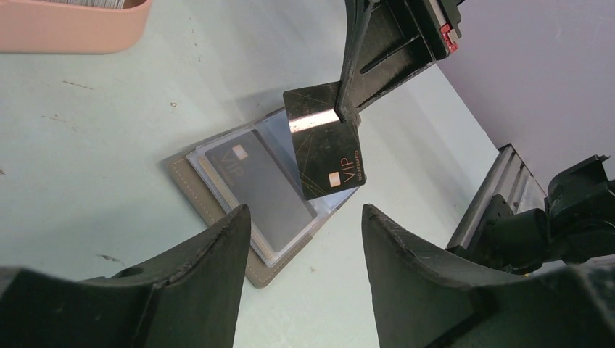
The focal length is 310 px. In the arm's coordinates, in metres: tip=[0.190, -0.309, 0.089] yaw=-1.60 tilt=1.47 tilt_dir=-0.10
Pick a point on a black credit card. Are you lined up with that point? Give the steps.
Black credit card: at (325, 137)
Where the gripper would land if lowered straight down: (236, 257)
Gap right in the picture ≈ 0.040 m
Gap up in the picture ≈ 0.086 m
Picture right, in the arm's axes = (cos(yaw), sin(yaw)) = (cos(-1.60), sin(-1.60)) = (-0.029, -1.000)
Picture up, in the arm's axes = (-sin(yaw), cos(yaw)) = (1.000, -0.029)
Move = gap right · picture right + gap up · picture up = 0.040 · (-0.029, -1.000) + 0.086 · (1.000, -0.029) = (0.085, -0.042) m
Target = tip + move = (0.190, -0.309) + (0.085, -0.042) = (0.275, -0.351) m
Distance to move = √(0.085² + (-0.042)²) = 0.095 m
Lined up (within 0.02 m)? 0.095 ≥ 0.02, so no
